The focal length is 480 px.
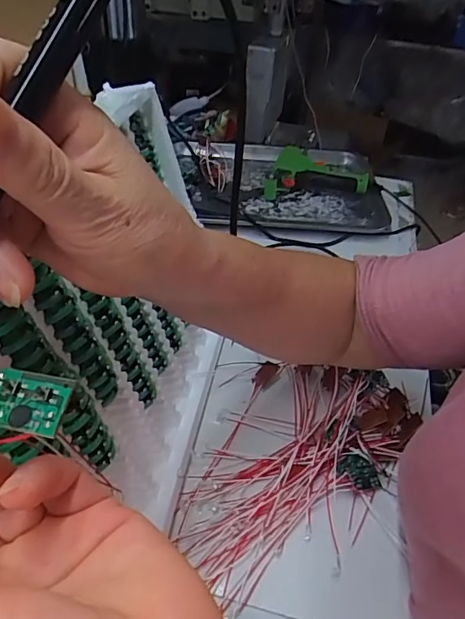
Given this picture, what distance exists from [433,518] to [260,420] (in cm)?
18.1

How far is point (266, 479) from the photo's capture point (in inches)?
15.35

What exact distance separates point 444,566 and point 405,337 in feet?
0.463

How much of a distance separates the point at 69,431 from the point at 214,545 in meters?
0.151

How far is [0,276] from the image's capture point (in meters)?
0.167

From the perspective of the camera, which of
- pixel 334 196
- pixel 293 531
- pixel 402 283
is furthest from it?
pixel 334 196

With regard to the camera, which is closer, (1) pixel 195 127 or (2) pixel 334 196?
(2) pixel 334 196

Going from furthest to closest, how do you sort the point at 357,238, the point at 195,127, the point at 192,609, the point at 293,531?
the point at 195,127 > the point at 357,238 > the point at 293,531 > the point at 192,609

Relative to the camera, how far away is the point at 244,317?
29.0cm

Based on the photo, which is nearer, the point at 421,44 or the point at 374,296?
the point at 374,296

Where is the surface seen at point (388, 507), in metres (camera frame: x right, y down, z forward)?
(0.124, 0.157, 0.383)

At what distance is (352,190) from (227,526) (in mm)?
555

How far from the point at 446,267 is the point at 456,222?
2.080m

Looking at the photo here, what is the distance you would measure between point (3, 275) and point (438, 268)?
0.261 metres

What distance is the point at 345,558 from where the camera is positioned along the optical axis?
35.5cm

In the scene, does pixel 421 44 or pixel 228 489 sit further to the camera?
pixel 421 44

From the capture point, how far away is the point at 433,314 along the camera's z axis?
12.25 inches

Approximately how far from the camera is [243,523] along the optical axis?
0.360 m

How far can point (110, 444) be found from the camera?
306 mm

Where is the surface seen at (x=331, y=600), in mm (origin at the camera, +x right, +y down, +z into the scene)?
(69, 201, 333)

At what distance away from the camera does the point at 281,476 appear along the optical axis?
0.381 metres

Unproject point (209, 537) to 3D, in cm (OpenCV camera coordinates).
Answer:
(-1.7, 16.7, 35.2)

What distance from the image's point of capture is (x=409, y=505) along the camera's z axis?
30.7 cm
